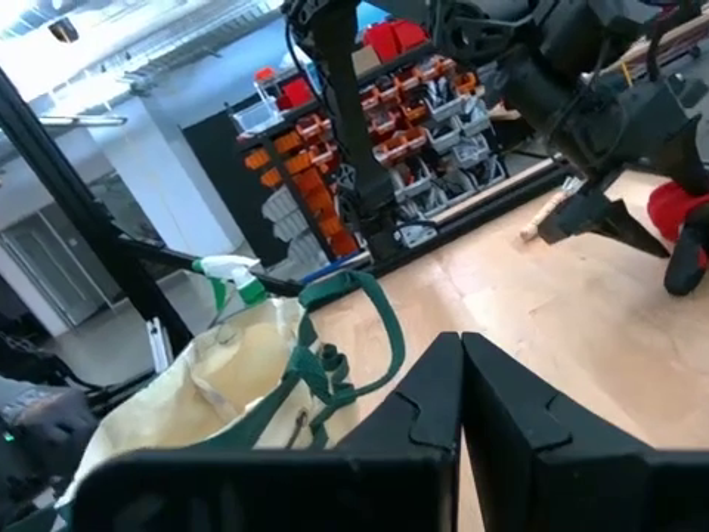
> If I wanted my jaws lined up with the bag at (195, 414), how far would I slide sideways?
[A] right by 17.1 centimeters
[B] left by 17.1 centimeters
B
> tcp to the bag along the approach axis, how far
[A] 40.1 centimeters
[B] 57.9 centimeters
[C] 19.3 centimeters
[D] 27.8 centimeters
C
> To have my jaws aim straight at the bag, which way in my camera view: up or down?
[A] down
[B] up
A
